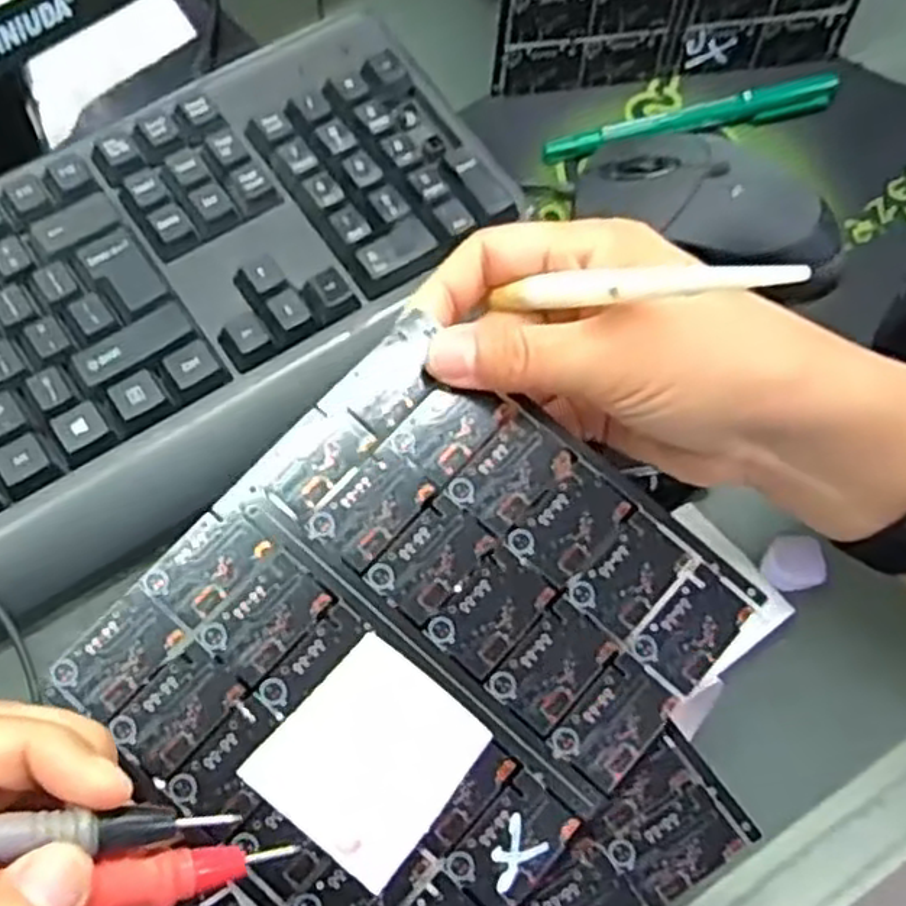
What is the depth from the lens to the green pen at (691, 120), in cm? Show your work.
Opposite edges: (542, 156), (839, 86)
Physical size across the line of sight ≈ 14.0 cm
Apparent size = √((839 − 542)² + (156 − 86)²) = 305 px
Focal length ≈ 900 px
Depth = focal length × physical size ÷ apparent size = 900 × 14.0 ÷ 305 = 41.3 cm
